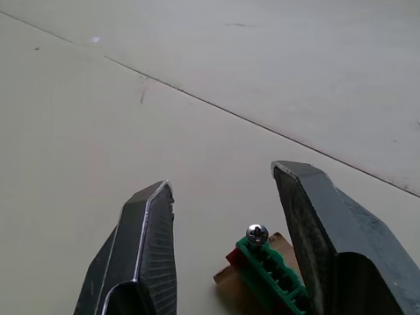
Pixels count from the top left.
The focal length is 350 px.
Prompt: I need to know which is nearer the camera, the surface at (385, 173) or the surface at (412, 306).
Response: the surface at (412, 306)

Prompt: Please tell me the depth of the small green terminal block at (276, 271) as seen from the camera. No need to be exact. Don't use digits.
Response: ten centimetres

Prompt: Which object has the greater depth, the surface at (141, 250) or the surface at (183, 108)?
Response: the surface at (183, 108)

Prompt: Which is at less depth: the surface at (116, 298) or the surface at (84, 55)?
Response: the surface at (116, 298)

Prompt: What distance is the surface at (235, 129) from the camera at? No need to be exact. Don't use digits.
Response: fifteen centimetres

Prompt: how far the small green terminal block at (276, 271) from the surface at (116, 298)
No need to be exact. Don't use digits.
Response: five centimetres

